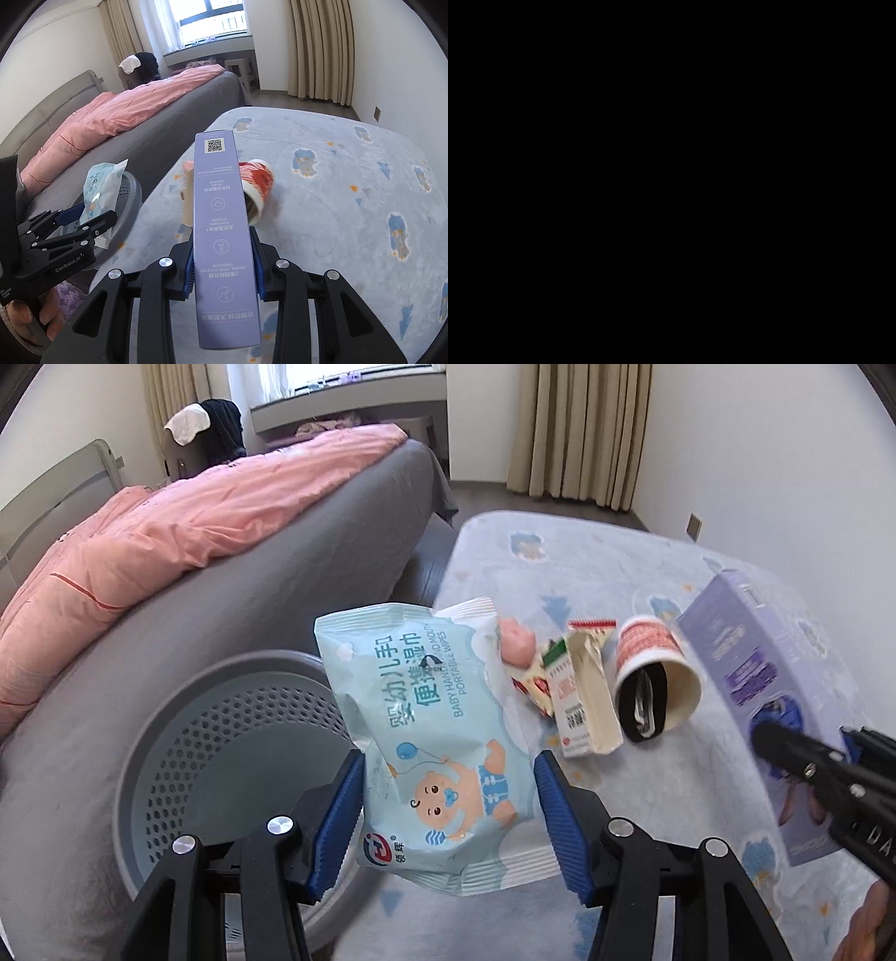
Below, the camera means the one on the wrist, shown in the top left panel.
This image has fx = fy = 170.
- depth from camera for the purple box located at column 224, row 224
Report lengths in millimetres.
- 95 mm
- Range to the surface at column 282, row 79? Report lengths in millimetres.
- 1571 mm
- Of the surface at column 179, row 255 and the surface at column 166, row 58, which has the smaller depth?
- the surface at column 179, row 255
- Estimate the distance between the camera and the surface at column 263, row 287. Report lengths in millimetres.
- 67 mm
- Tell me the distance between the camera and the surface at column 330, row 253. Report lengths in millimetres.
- 184 mm
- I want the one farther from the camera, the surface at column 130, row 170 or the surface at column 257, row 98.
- the surface at column 257, row 98
